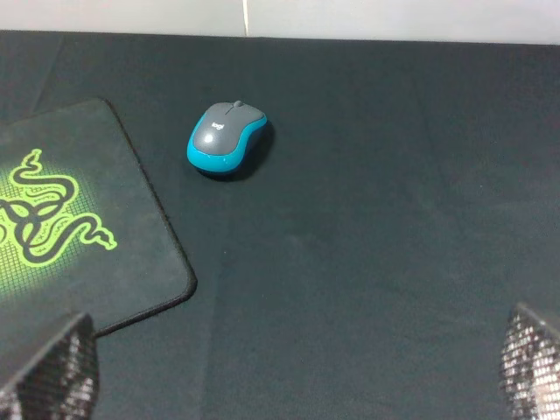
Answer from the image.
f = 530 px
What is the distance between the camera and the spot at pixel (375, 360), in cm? It's roughly 38.2 centimeters from the lens.
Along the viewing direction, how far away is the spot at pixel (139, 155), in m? The spot at pixel (139, 155) sits about 0.528 meters away.
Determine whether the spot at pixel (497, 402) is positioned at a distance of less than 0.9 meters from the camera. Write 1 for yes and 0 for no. 1
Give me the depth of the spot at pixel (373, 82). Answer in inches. Around 23.5 inches.
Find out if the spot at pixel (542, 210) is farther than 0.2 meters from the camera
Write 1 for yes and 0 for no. 1
